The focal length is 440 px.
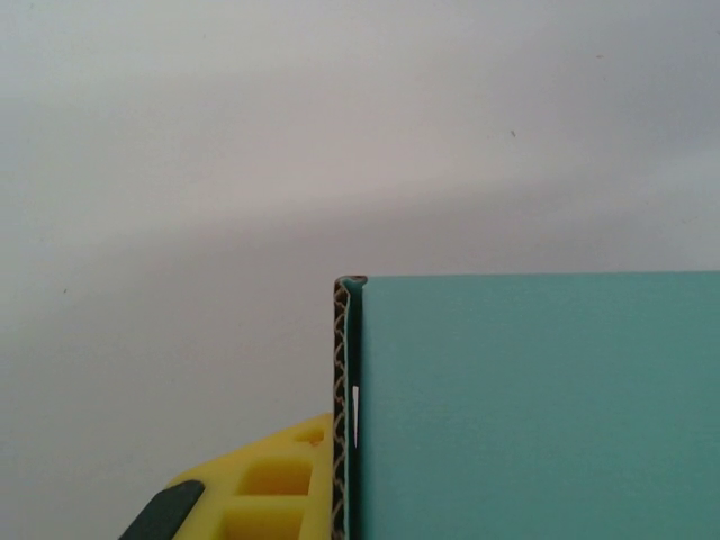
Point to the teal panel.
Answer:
[528, 405]

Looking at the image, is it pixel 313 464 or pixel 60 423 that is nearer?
pixel 313 464

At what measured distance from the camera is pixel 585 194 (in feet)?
0.733

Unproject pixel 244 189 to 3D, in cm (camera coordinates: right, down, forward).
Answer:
(-4.3, -3.1, 17.1)

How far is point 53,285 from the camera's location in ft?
0.450

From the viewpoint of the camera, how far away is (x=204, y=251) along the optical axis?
15.5 cm

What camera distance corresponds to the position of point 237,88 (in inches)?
7.63

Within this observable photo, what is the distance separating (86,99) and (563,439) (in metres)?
0.195

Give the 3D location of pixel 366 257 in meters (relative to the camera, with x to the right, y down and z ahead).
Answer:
(0.004, -0.005, 0.172)

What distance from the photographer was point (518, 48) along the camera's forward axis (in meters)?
0.267

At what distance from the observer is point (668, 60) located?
0.312 metres

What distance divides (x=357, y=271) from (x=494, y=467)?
10.7cm

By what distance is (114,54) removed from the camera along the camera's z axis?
0.604 feet

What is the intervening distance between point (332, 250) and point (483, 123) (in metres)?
0.116

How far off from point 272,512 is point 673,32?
431 millimetres

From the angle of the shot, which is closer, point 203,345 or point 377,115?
point 203,345

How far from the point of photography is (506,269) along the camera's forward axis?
188 mm

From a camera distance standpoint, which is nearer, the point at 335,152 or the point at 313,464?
the point at 313,464
